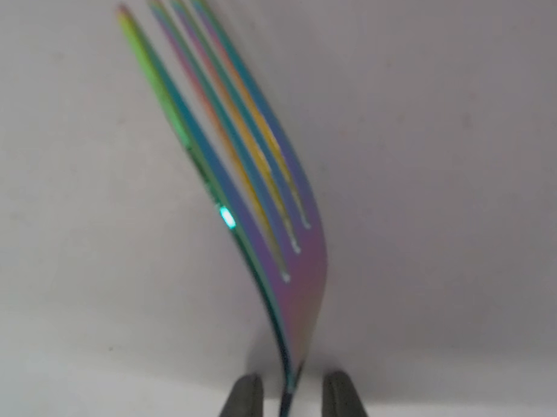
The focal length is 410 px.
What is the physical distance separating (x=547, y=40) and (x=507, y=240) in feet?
0.114

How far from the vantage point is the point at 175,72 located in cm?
6.3

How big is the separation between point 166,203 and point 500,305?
0.070m

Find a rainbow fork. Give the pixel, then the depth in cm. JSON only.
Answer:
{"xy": [236, 154], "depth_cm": 6.5}

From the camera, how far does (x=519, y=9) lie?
0.056 m

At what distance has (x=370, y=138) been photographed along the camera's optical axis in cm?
6.9

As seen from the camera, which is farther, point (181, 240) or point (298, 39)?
point (181, 240)

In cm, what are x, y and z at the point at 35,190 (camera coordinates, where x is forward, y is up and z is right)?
(8.1, 0.4, -4.7)

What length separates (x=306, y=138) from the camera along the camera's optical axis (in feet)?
0.231

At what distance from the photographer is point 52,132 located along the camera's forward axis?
0.244 ft

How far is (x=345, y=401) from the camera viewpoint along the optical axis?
0.086m

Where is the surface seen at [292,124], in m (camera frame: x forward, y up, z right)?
(0.069, 0.014, 0.003)

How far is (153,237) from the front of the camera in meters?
0.084

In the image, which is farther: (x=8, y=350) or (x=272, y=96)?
(x=8, y=350)

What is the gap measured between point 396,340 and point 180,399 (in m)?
0.056

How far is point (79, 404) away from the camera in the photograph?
0.374 ft

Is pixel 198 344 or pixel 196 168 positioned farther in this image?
pixel 198 344

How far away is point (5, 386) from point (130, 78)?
0.089 metres
